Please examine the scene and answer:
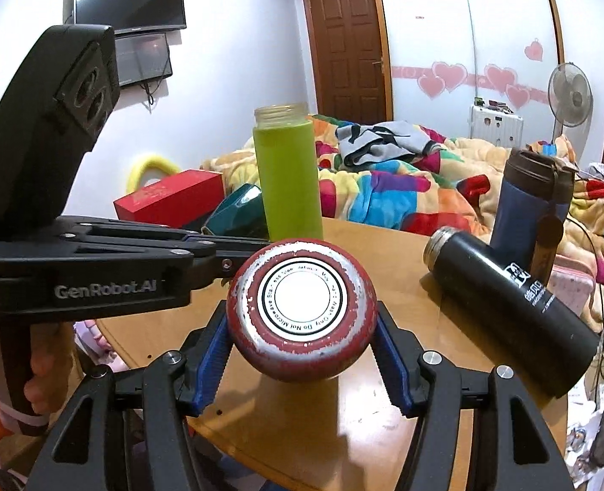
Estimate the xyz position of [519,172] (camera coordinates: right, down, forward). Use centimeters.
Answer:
(19.6, -6.4, 17.0)

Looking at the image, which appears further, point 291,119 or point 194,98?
point 194,98

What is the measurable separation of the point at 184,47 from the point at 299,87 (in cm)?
152.8

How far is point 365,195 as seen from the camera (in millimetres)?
559

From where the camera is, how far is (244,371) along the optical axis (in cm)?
20.1

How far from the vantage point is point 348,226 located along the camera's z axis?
1.258ft

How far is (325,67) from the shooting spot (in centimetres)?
238.2

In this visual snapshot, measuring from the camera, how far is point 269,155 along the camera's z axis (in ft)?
0.784

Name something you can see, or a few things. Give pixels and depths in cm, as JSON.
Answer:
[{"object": "wooden table", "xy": [440, 332], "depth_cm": 21.0}, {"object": "red cup", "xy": [303, 310], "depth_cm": 9.1}]

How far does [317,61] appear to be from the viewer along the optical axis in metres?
2.381

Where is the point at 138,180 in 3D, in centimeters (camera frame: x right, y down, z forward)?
(-86.4, -34.1, 116.9)

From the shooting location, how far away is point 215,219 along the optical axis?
32.7cm

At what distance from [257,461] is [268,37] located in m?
2.651

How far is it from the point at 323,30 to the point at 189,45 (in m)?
1.685

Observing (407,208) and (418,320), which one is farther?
(407,208)

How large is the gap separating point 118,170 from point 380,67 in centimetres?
246.8

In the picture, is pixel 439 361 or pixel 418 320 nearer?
pixel 439 361

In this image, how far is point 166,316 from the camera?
0.845ft
